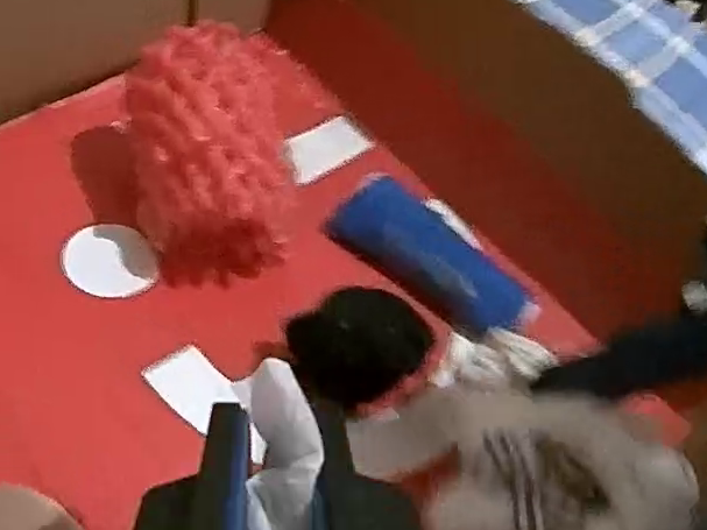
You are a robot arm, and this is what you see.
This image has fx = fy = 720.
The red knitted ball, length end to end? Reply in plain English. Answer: 0.083 m end to end.
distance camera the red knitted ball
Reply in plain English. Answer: Close to 0.212 m.
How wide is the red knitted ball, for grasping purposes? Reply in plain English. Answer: About 0.048 m, judging by the image.
